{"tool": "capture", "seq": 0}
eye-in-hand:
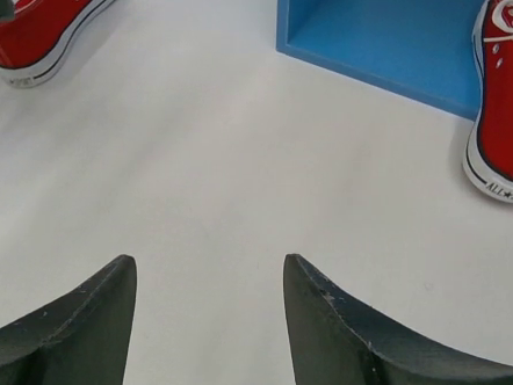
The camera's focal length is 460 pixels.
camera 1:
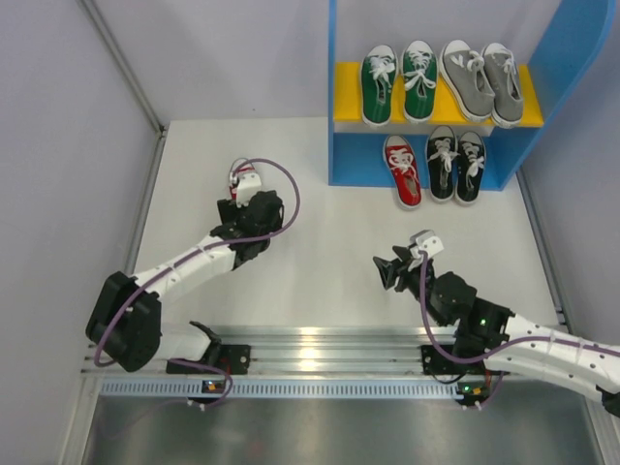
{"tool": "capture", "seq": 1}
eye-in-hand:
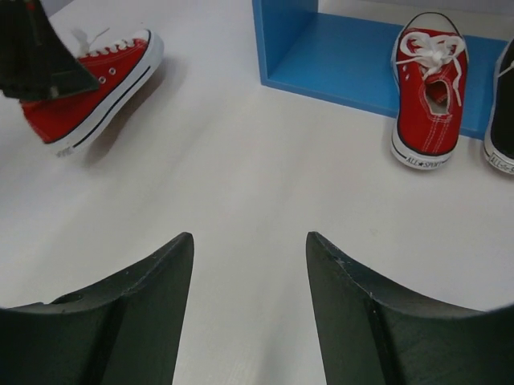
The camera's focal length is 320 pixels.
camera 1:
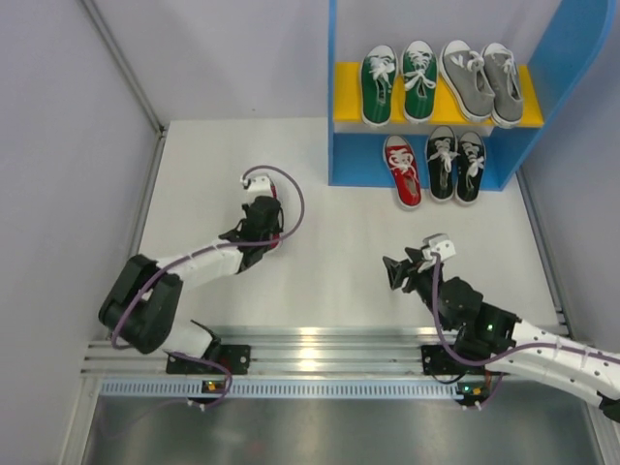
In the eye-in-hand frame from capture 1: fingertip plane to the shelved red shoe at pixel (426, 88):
23.3cm
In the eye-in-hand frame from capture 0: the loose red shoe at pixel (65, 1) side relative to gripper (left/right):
left
